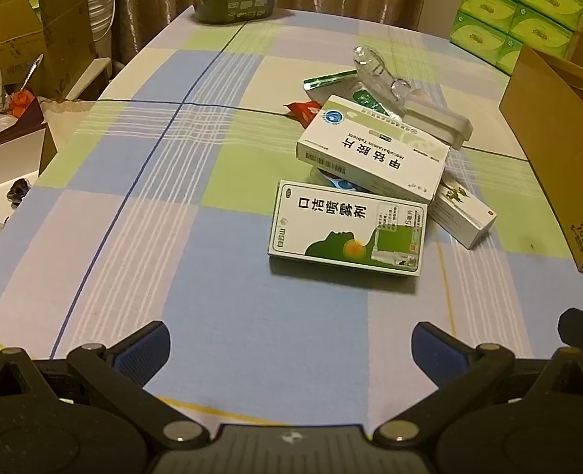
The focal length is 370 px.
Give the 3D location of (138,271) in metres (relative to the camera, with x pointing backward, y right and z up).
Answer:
(-0.266, -0.117, -0.026)

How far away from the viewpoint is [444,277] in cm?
29.0

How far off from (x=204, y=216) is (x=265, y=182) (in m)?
0.069

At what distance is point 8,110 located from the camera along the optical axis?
0.705 metres

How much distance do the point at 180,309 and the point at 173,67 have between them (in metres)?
0.378

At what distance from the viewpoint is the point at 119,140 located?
363 millimetres

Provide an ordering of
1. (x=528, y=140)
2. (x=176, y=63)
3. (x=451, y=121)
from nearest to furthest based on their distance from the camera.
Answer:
(x=451, y=121)
(x=528, y=140)
(x=176, y=63)

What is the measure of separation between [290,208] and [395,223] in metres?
0.080

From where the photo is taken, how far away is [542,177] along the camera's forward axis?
1.310 feet

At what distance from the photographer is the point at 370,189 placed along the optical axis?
0.308 m

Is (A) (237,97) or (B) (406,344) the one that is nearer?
(B) (406,344)

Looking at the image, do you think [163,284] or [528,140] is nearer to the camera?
[163,284]

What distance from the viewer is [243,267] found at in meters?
0.278

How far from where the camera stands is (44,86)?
84.5cm

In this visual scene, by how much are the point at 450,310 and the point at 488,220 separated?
96 millimetres

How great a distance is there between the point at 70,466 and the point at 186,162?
33.0 centimetres

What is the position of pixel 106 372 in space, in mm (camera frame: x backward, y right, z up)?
(-79, -45, -33)

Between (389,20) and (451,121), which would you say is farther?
(389,20)

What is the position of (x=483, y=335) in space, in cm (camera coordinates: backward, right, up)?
(-25.6, 15.0, -7.7)

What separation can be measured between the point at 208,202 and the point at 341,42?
44.5cm

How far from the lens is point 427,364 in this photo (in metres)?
0.120

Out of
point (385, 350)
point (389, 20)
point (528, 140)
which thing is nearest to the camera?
point (385, 350)

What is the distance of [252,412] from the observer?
0.690 feet
